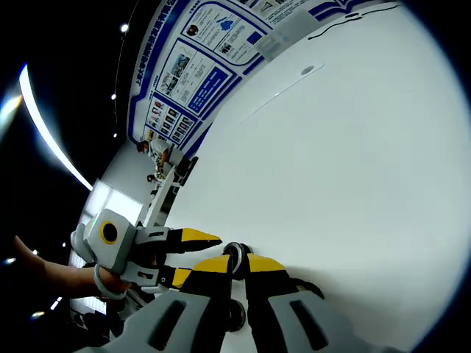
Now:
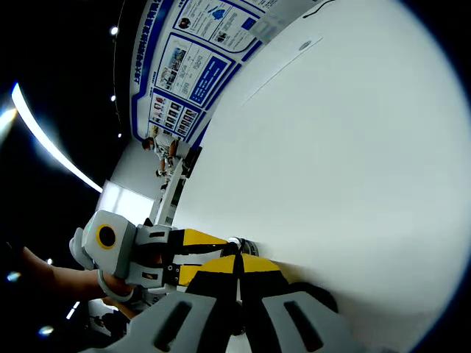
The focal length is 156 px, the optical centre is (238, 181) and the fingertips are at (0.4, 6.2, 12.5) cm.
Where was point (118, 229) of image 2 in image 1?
[120, 228]
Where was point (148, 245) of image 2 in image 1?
[147, 244]
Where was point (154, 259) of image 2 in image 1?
[149, 260]
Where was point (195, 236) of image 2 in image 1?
[193, 234]
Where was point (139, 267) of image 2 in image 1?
[135, 266]
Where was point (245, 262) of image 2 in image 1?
[250, 261]
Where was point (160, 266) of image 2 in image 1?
[155, 267]
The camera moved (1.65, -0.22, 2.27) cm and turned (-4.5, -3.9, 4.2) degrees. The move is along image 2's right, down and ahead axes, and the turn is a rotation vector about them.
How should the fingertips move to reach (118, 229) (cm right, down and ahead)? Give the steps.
Same point in image 1: (120, 228)
Lens distortion: too large to triangulate
Depth by eye ≈ 13.4 cm
Right of the camera ≈ -13.8 cm
Down from the camera ≈ 5.5 cm
From the fingertips = (right, down, depth) − fingertips = (-13.8, 5.5, 13.4) − (0.4, 6.2, 12.5) = (-14.2, -0.7, 0.9) cm
If I closed now, would that point be between the fingertips? no
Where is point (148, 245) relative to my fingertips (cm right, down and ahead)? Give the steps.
Same point in image 1: (147, 244)
Lens distortion: too large to triangulate
Depth by eye ≈ 15.6 cm
Right of the camera ≈ -11.0 cm
Down from the camera ≈ 7.9 cm
From the fingertips = (right, down, depth) − fingertips = (-11.0, 7.9, 15.6) − (0.4, 6.2, 12.5) = (-11.4, 1.7, 3.1) cm
If I closed now, would that point be between the fingertips? no
